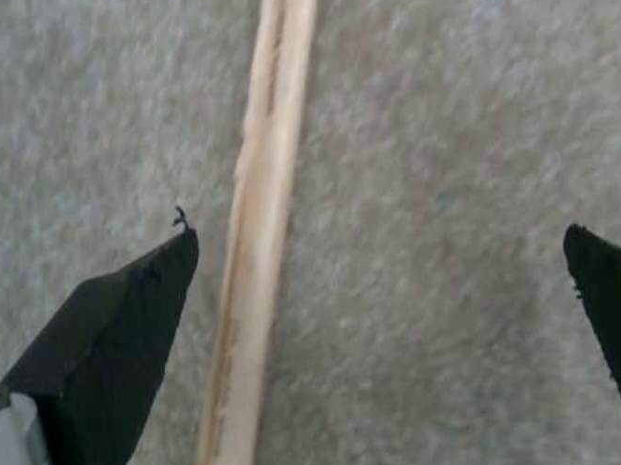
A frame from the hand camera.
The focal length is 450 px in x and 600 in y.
distance from camera to the spot at column 545, row 13	144mm
distance from the spot at column 317, row 388 to the spot at column 336, row 49	85mm
real distance the spot at column 545, row 13 to the stick at column 262, row 219	105mm
distance from camera to the stick at column 262, row 219	136mm
camera-nearest of the spot at column 19, row 6 and the spot at column 357, row 366	the spot at column 357, row 366
the spot at column 336, row 49 camera depth	157mm
